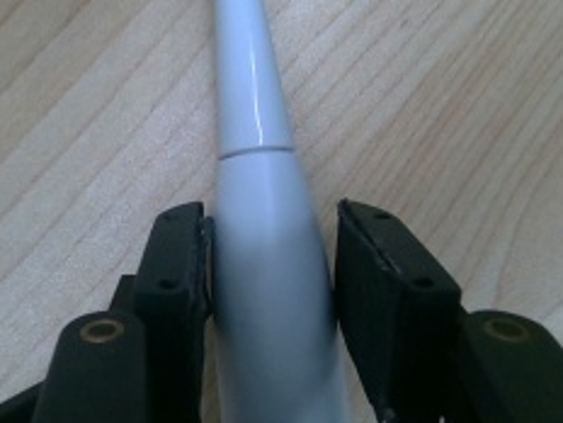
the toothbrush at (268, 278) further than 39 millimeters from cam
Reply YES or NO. YES
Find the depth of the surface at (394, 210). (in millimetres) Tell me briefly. Its depth is about 123 millimeters.
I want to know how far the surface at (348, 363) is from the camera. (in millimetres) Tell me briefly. Looks like 100 millimeters.
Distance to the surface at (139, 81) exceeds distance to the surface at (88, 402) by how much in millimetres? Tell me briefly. Roughly 61 millimeters.
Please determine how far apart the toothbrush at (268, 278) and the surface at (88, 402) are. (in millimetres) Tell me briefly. It's about 39 millimeters.
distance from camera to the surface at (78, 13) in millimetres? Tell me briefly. That's 115 millimeters.
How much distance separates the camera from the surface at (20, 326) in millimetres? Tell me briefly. I'd say 108 millimeters.
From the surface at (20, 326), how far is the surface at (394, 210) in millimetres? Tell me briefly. ~87 millimeters
